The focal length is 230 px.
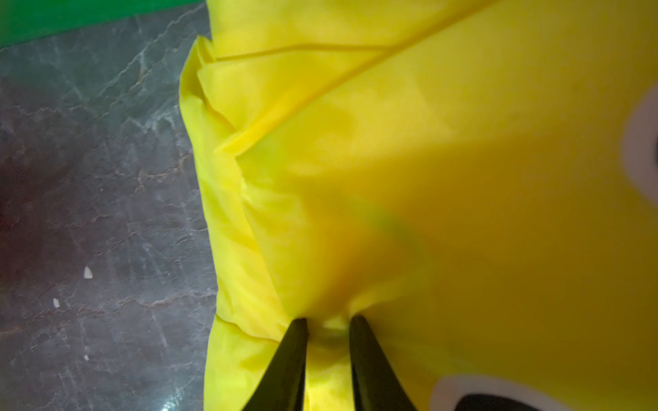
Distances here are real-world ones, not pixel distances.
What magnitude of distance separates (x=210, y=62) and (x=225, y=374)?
13.9cm

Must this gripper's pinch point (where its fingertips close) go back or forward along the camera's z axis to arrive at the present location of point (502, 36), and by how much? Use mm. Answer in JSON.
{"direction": "back", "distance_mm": 24}

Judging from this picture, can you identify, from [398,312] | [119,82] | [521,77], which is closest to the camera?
[521,77]

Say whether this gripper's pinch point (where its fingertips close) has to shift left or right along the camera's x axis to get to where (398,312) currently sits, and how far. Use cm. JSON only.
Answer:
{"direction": "right", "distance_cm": 2.9}

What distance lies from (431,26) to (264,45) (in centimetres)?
5.9

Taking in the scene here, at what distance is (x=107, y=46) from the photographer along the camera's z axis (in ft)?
0.410

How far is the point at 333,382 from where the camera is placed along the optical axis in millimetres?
95

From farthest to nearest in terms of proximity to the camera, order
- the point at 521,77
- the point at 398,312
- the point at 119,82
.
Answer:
1. the point at 119,82
2. the point at 398,312
3. the point at 521,77

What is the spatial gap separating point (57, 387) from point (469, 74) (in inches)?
13.30

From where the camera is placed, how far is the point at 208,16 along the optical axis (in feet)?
0.340

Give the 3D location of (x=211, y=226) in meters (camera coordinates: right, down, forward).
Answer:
(-0.053, 0.011, 0.109)

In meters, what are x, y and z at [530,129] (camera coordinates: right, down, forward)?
(0.066, -0.022, 0.074)

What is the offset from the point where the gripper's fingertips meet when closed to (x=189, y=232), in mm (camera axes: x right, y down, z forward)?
(-75, -36, 31)

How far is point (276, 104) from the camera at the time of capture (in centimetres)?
8.9

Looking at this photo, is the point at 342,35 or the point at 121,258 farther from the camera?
the point at 121,258

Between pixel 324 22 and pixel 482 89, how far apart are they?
5.7cm

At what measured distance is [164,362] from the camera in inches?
5.71

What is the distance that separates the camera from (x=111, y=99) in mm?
129

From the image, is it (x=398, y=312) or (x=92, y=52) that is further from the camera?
(x=92, y=52)

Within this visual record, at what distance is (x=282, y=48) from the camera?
0.086m

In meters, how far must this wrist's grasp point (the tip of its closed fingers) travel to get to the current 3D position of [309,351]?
0.010

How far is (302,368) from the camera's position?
75 mm

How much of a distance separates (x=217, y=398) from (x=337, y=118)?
5.70 inches

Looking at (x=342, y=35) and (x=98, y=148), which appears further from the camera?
(x=98, y=148)

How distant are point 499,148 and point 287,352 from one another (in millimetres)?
94

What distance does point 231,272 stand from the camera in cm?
10.7

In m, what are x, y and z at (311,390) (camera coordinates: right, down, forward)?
(-0.006, 0.073, 0.096)
